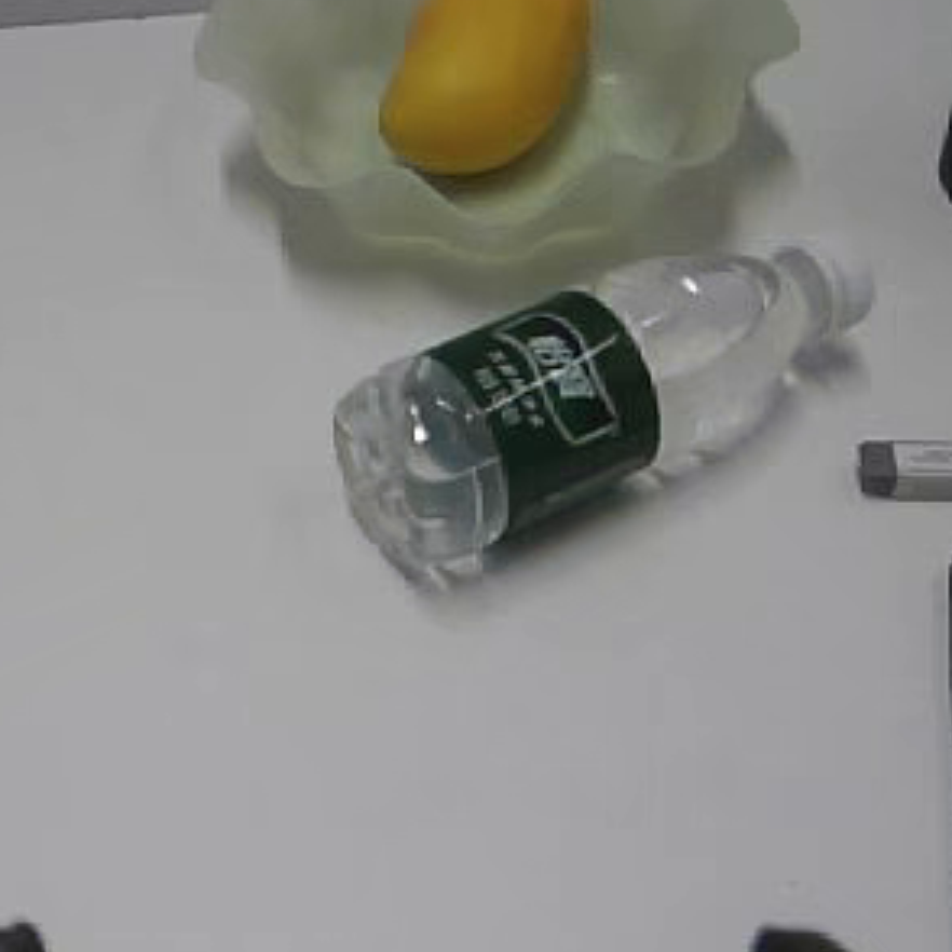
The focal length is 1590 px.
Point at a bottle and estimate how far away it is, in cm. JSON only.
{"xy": [652, 367], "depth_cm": 45.0}
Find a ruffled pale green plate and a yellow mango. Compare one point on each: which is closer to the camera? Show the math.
Ruffled pale green plate: pixel (306, 24), depth ≈ 61.3 cm
Yellow mango: pixel (487, 76), depth ≈ 55.6 cm
Depths: 55.6 < 61.3
Answer: yellow mango
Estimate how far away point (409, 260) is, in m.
0.564
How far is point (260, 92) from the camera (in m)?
0.564
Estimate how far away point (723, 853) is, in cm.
39.9
